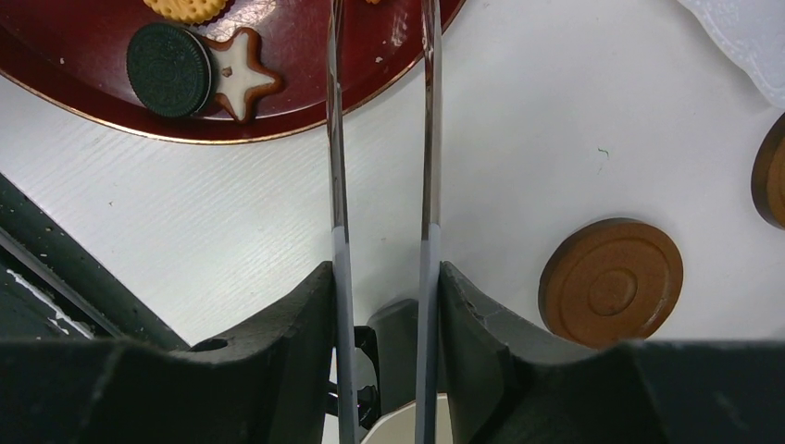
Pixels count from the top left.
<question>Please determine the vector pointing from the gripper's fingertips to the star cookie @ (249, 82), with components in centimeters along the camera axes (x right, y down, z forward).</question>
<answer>(-7.4, -9.2, 6.3)</answer>
